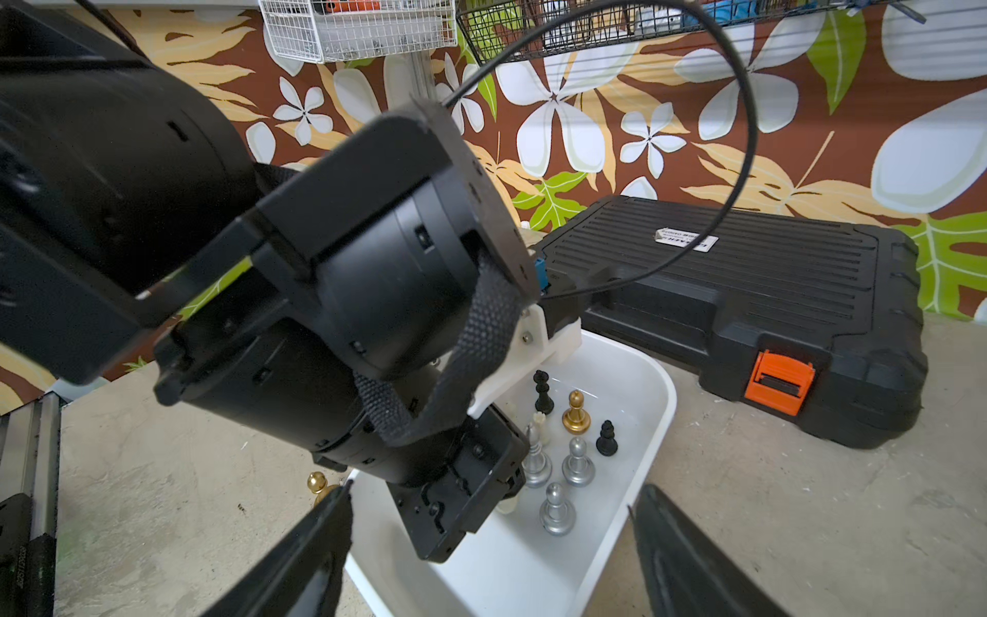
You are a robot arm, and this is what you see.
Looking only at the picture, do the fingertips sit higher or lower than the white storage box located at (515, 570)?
Higher.
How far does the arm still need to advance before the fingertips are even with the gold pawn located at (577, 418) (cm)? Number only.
17.6
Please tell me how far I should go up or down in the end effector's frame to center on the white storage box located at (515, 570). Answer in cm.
down 17.0
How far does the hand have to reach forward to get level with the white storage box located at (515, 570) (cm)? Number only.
7.6
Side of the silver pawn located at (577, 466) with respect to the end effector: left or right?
right
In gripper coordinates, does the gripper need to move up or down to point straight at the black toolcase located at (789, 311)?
down
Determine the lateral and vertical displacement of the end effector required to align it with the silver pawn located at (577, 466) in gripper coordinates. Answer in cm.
right 6.8, then down 14.4
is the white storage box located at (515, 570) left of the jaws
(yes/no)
No.
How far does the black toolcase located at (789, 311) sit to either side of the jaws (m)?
right 0.252
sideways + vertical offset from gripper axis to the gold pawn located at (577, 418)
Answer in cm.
right 7.6, then down 13.6
